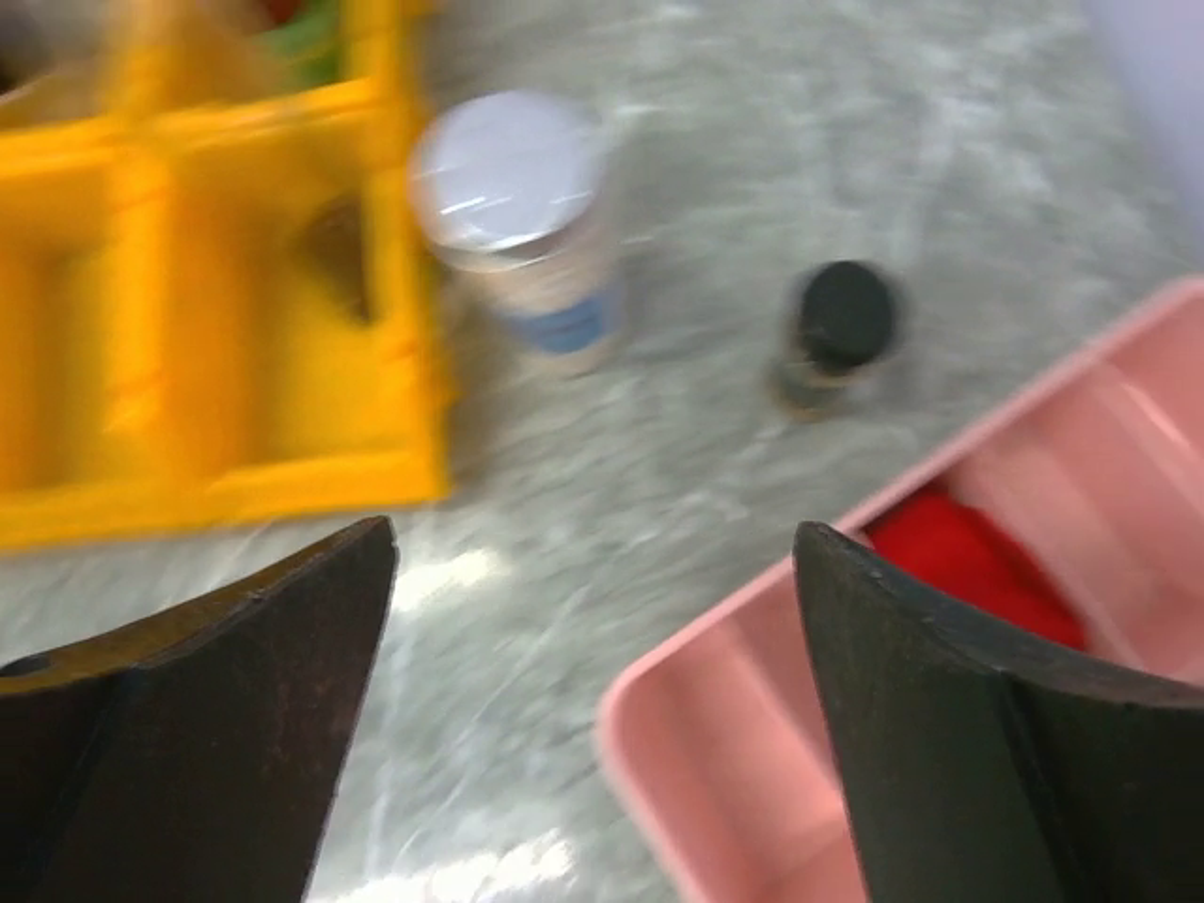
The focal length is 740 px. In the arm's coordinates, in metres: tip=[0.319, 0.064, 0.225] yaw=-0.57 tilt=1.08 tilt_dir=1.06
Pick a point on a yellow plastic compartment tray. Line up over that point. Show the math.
Yellow plastic compartment tray: pixel (190, 384)
Spot straight below the gripper: (656, 576)
Gap right in the image ≈ -0.208 m
Gap up in the image ≈ 0.083 m
Image right, in the arm's axes = (cos(yaw), sin(yaw)) = (cos(-0.57), sin(-0.57)) = (0.842, -0.540)
Image up, in the arm's axes = (-sin(yaw), cos(yaw)) = (0.540, 0.842)
Move = gap right × image right + gap up × image up = -0.208 × (0.842, -0.540) + 0.083 × (0.540, 0.842) = (-0.130, 0.182) m
New position = tip + move = (0.319, 0.064) + (-0.130, 0.182) = (0.189, 0.246) m
Distance to move = √((-0.130)² + 0.182²) = 0.224 m
Lined up to begin with (within 0.02 m)? 0.224 ≥ 0.02, so no
